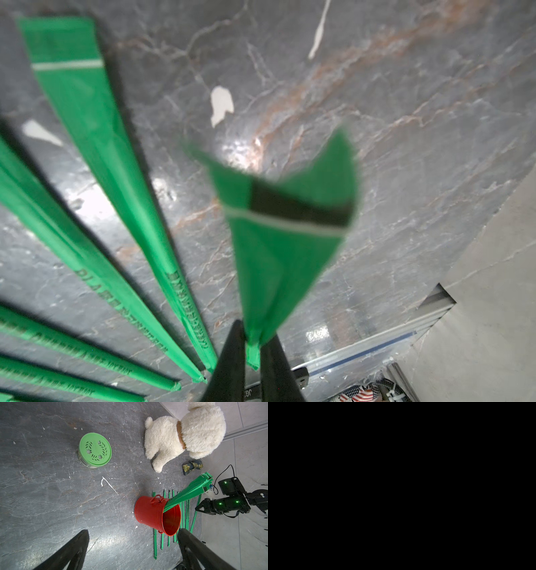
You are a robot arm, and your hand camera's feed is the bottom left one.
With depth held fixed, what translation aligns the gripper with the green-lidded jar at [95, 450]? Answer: left: 0.083 m; up: 0.055 m
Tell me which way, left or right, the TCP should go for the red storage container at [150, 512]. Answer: right
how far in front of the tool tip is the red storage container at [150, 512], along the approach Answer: approximately 0.133 m
